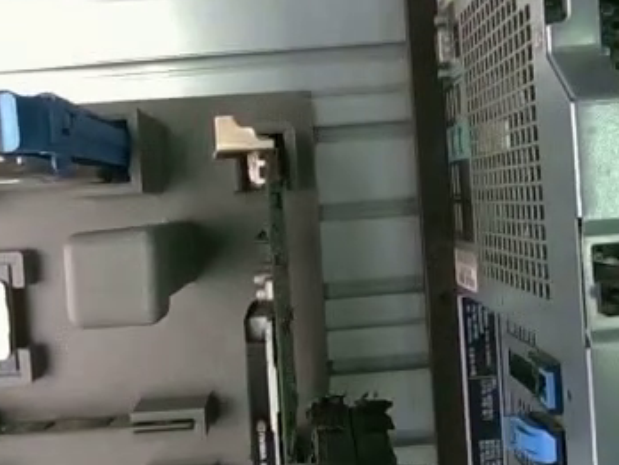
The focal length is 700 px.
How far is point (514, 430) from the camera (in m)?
0.236
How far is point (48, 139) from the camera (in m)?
0.206
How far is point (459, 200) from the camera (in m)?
0.327
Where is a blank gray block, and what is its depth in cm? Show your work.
Pixel: (123, 273)
Endpoints: (130, 228), (139, 324)
Span in the image = √((139 − 130)² + (324 − 228)²) = 96 px
Actual span ≈ 2.9 cm
Depth = focal length × actual span ÷ span in the image = 700 × 2.9 ÷ 96 = 21.1 cm
